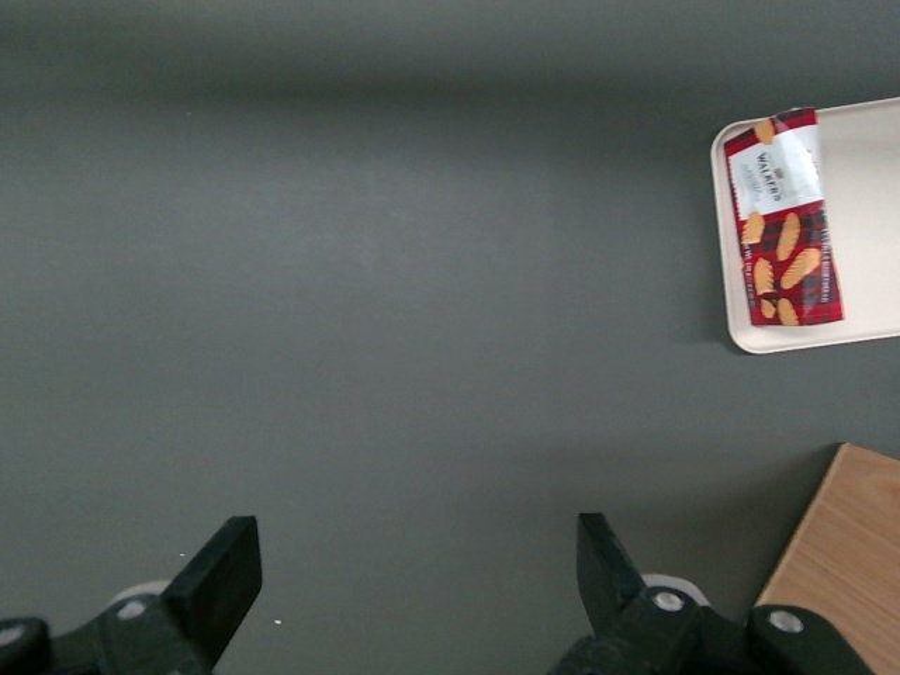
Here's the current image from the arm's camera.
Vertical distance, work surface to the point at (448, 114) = 0.0 inches
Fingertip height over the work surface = 19.4 inches
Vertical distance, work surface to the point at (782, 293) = 2.4 inches
